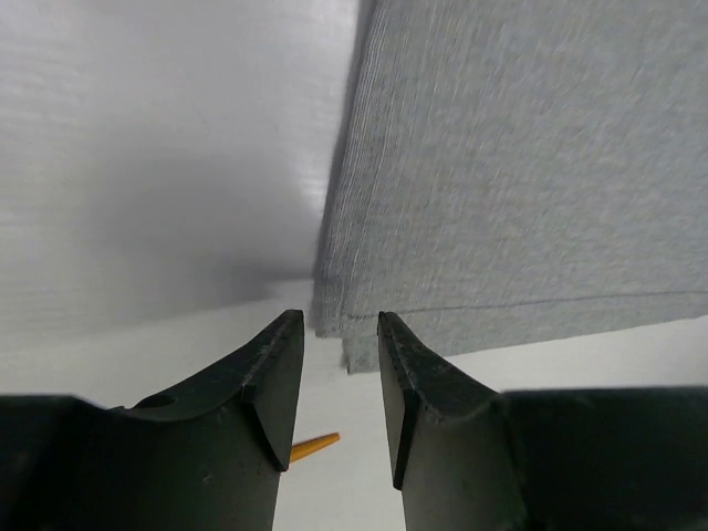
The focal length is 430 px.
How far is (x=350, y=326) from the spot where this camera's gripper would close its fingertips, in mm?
34

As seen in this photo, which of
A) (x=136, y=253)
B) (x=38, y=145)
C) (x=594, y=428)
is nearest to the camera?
(x=594, y=428)

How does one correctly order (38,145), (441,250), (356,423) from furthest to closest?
1. (356,423)
2. (441,250)
3. (38,145)

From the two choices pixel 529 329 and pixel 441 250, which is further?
pixel 529 329

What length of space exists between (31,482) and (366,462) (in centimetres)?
21.8

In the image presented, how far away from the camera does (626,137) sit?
0.186 m

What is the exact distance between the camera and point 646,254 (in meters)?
0.233

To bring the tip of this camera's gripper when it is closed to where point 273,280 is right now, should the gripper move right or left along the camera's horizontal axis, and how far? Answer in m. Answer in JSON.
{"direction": "left", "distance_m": 0.024}

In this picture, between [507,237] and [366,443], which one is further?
[366,443]

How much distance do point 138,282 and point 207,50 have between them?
7.4cm

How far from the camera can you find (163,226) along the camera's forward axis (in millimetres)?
134

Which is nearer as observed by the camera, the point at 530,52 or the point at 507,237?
the point at 530,52

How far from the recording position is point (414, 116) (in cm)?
14.7

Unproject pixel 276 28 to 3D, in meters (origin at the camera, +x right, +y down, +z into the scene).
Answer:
(-0.022, -0.067, 0.119)

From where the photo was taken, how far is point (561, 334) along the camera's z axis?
9.67 inches

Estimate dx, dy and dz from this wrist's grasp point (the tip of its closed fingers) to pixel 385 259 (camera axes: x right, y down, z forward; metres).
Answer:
(0.017, -0.021, 0.023)

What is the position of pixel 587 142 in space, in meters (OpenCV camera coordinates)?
(0.097, -0.055, 0.181)

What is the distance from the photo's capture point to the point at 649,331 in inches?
11.08

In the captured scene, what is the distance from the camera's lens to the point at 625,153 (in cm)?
19.1

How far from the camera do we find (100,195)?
123 millimetres

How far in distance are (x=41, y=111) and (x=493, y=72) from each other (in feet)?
0.451

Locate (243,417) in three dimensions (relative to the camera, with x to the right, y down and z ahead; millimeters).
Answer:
(-22, 29, 85)

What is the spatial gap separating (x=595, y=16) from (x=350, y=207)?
4.39 inches

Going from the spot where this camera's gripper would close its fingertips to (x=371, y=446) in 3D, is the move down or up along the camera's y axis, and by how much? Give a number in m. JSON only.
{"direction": "down", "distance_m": 0.076}

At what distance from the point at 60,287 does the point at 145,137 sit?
0.053 metres

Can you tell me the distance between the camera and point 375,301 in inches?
7.13

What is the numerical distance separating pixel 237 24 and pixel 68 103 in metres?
0.048
